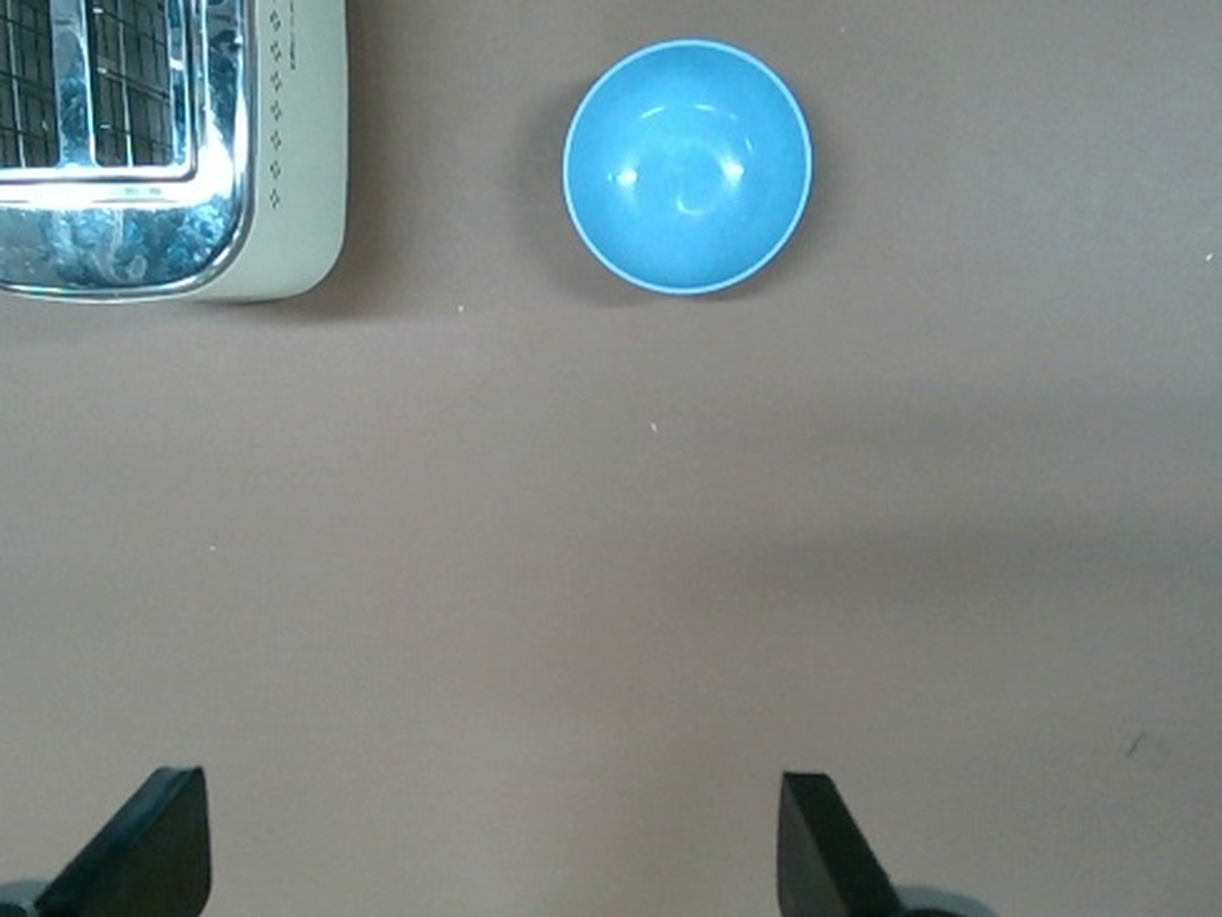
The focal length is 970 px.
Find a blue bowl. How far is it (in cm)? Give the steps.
Position in the image: (687, 166)
Edges: (687, 41), (687, 294)
Apparent size = 294 - 41 = 253 px
Actual size ≈ 13.8 cm
Depth = focal length * actual size / apparent size = 970 * 13.8 / 253 = 52.9 cm
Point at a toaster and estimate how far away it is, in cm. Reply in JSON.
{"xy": [121, 68], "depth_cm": 43.9}
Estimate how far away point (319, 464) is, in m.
0.621
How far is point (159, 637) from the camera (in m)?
0.647
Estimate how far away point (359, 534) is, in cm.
62.7
